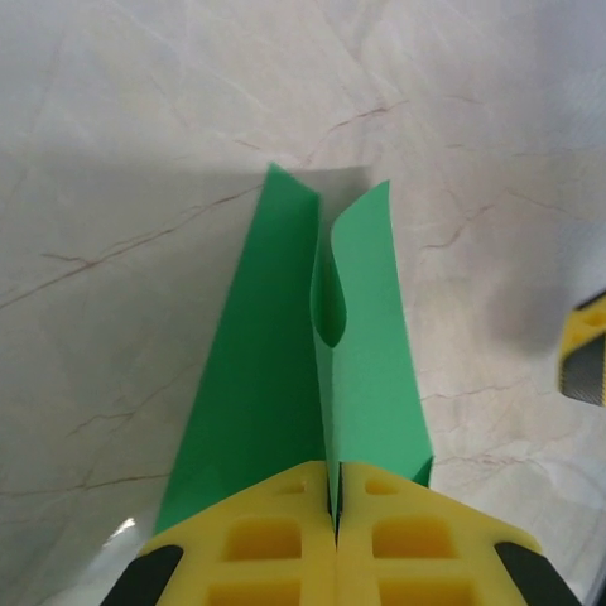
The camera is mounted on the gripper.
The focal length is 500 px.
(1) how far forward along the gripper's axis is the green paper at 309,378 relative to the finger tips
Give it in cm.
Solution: 3.7 centimeters
